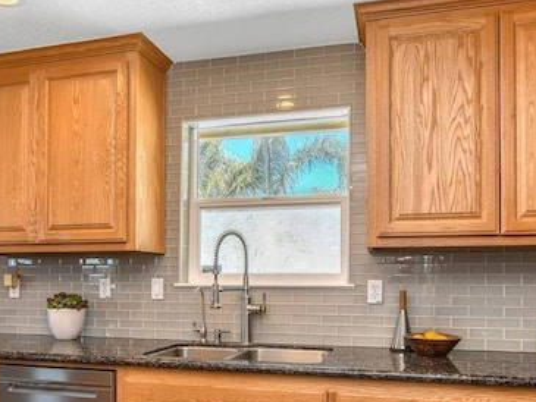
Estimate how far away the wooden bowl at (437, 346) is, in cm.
226.4
